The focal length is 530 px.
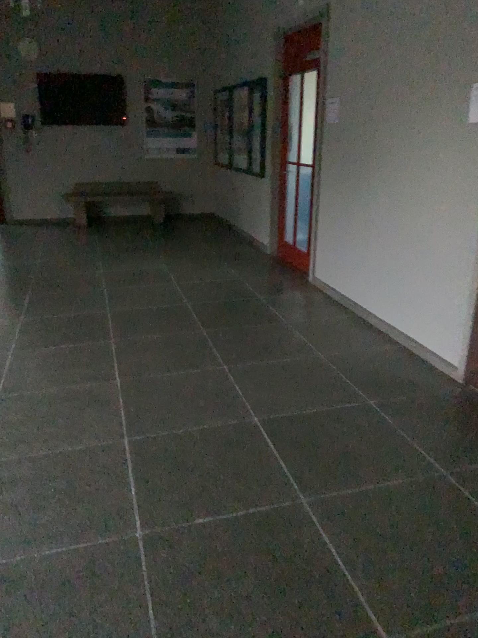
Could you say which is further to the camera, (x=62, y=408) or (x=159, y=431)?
(x=62, y=408)

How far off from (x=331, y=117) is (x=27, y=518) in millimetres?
4055

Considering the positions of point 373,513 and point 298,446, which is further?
point 298,446

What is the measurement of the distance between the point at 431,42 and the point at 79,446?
313 centimetres

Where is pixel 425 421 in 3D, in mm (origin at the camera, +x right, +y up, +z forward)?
(993, -577, 2797)

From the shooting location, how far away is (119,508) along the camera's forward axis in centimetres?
218

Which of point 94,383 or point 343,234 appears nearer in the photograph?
point 94,383

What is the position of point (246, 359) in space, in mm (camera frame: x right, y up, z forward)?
(57, -315, 3561)

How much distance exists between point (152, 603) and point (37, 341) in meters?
2.53

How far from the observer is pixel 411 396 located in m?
3.05

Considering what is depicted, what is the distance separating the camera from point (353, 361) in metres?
3.50

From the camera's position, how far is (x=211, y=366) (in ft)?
11.3

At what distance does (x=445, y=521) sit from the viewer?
2096 mm

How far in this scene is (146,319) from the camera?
4.27 meters

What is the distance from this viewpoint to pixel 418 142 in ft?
11.5

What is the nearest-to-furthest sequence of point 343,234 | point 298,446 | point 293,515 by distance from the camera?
1. point 293,515
2. point 298,446
3. point 343,234

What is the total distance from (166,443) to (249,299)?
2.29 m

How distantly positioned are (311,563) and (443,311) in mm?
2036

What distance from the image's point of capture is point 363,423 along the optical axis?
278 centimetres

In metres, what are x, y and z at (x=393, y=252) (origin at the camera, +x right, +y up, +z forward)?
(1.14, 0.44, 3.89)

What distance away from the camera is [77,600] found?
5.74ft

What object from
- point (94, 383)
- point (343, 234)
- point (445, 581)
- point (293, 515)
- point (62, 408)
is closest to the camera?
point (445, 581)

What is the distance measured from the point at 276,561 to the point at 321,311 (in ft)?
8.96
